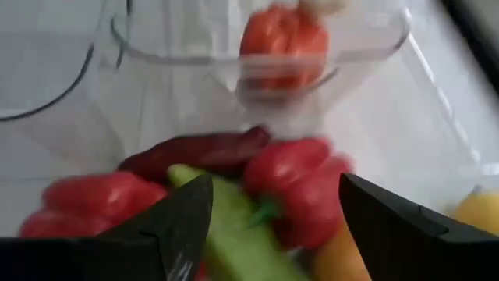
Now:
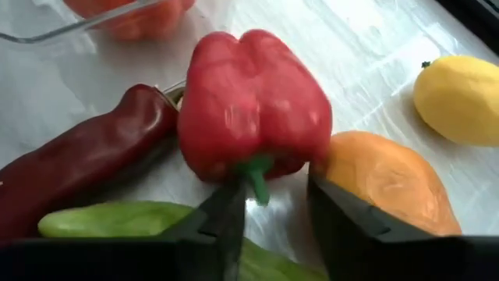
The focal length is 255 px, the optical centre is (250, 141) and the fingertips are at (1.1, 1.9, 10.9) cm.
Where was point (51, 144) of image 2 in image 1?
[200, 138]
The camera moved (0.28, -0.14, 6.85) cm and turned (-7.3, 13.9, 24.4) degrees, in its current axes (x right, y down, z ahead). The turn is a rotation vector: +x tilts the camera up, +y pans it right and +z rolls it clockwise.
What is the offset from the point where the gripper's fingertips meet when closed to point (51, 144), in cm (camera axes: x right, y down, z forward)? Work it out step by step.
Match in image 1: (200, 138)
Lens distortion: small
Without the rotation = (200, 138) rotated by (7.3, -13.9, -24.4) degrees = (129, 141)
Parallax in x = 129 - 51 = 78 px
Pixels from centre = 129 - 250 = -121 px
Depth = (focal length * move right - pixels from centre * move ahead) / parallax = (255 * 0.28 - (-121) * 6.85) / 78 = (71.4 - (-828.85)) / 78 = 900.25 / 78 = 11.5 cm
Right of the camera = (x - centre x) * depth / focal length = (51 - 250) * 11.5 / 255 = -9.0 cm
Down from the camera = (y - centre y) * depth / focal length = (144 - 141) * 11.5 / 255 = 0.1 cm
Offset = (right, down, depth) - fingertips = (-9.0, 0.1, 11.5) - (1.1, 1.9, 10.9) = (-10.1, -1.8, 0.6) cm
If I closed now, would that point be between the fingertips? no
